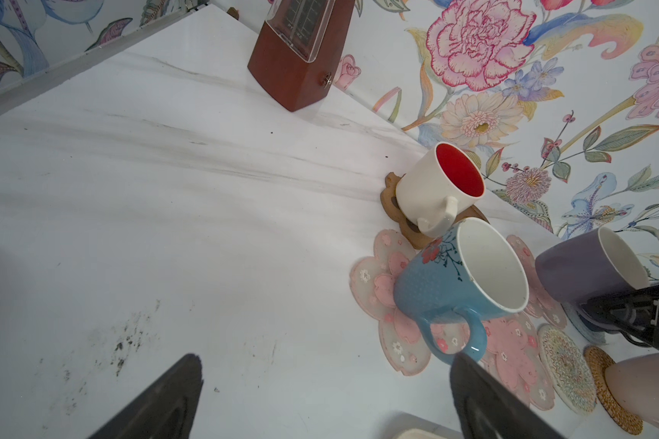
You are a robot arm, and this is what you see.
Give the distance from the end effector fingertips to the cream mug at (x=443, y=185). The fingertips are 26.4 centimeters from the cream mug at (x=443, y=185).
Give the distance from the end effector fingertips to the blue mug at (x=464, y=279). The fingertips are 15.5 centimeters from the blue mug at (x=464, y=279).
